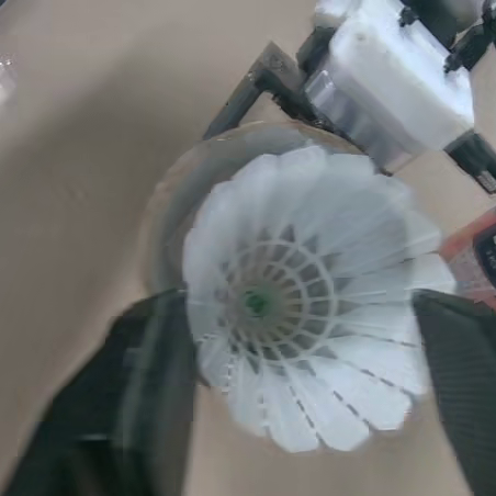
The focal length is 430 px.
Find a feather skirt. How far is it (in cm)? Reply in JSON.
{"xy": [297, 296], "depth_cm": 12.9}
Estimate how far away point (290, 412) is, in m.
0.109
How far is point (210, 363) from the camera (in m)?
0.106
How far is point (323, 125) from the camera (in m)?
0.161
